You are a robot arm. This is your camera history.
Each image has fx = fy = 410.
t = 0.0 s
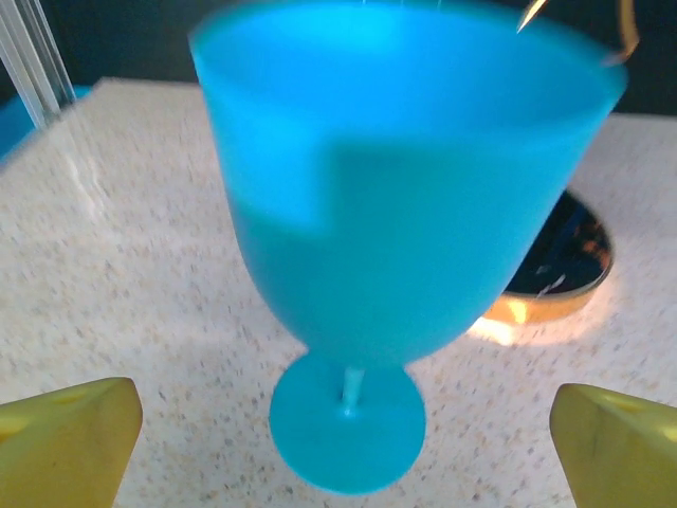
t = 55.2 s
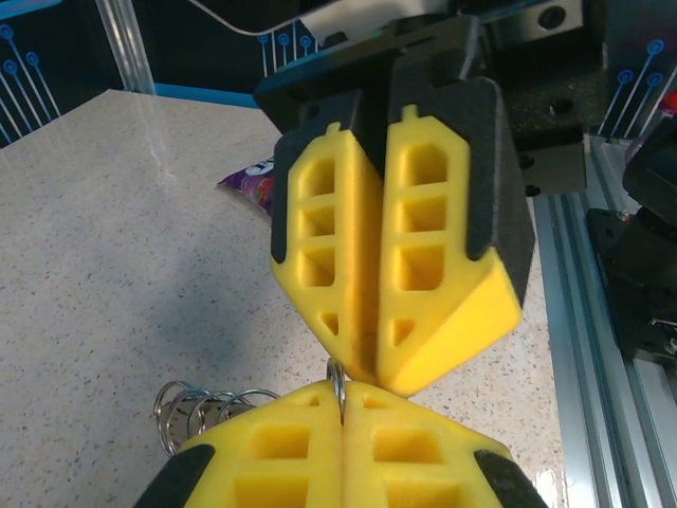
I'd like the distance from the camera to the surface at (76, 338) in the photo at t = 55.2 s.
It's about 336 mm away.
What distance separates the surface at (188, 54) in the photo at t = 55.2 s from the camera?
718 mm from the camera.
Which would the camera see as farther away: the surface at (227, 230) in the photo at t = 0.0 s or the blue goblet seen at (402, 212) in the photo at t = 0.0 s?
The surface at (227, 230) in the photo at t = 0.0 s is further away.
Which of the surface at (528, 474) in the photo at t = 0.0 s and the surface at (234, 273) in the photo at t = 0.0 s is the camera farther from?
The more distant is the surface at (234, 273) in the photo at t = 0.0 s.
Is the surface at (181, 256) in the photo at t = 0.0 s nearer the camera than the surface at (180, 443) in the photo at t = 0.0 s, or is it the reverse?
The closer one is the surface at (180, 443) in the photo at t = 0.0 s.
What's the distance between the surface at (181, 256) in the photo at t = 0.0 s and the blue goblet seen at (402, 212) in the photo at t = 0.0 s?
Somewhere around 234 mm.
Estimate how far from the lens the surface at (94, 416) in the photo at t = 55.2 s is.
The camera is 289 mm from the surface at (94, 416) in the photo at t = 55.2 s.
